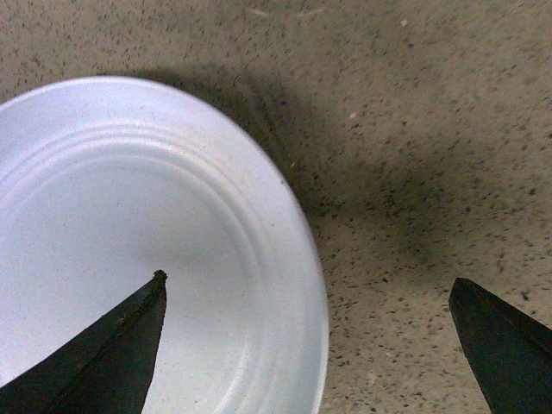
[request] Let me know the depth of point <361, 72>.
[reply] 17.6 cm
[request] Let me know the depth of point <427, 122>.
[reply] 16.8 cm
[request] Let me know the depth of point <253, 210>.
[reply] 15.4 cm
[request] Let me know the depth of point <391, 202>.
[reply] 16.5 cm
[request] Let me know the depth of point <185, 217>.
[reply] 16.9 cm
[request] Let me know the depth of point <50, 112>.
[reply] 16.6 cm
